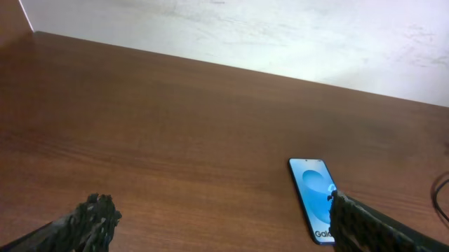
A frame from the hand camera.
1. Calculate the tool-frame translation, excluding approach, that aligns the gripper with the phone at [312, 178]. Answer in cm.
Right 15.9 centimetres, down 19.5 centimetres.
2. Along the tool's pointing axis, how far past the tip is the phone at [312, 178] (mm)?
259 millimetres.
